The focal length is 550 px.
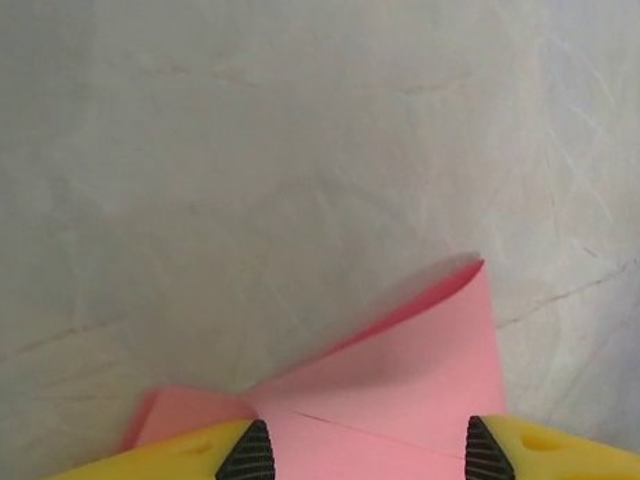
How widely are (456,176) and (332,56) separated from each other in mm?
35

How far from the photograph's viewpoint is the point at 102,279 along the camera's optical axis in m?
0.074

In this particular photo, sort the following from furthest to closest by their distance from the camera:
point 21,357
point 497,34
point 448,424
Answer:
point 448,424
point 497,34
point 21,357

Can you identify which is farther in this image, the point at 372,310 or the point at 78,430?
the point at 372,310

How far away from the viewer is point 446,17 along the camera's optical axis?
91mm

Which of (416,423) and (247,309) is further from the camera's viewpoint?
(416,423)

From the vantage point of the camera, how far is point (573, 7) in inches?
4.18

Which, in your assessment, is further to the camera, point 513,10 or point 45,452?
point 513,10

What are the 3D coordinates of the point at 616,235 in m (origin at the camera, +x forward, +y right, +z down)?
(0.136, 0.077, -0.001)

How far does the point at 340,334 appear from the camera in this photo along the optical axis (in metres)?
0.098

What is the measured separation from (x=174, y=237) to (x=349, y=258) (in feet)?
0.099

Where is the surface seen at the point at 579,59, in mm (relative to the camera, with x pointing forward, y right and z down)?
(111, 55, -38)

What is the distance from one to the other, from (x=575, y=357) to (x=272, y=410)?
0.292 ft

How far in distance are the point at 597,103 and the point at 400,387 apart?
0.076 m

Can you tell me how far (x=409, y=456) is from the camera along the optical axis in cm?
11.6

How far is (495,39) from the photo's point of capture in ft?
0.321

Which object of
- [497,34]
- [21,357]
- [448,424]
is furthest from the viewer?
[448,424]

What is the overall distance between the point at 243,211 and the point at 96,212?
0.79 inches

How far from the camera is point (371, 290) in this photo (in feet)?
0.324

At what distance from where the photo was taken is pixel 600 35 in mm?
112

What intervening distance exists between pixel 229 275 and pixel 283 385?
23 millimetres

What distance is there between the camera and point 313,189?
8.7 centimetres

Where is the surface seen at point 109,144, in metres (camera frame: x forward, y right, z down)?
(0.070, -0.026, -0.012)
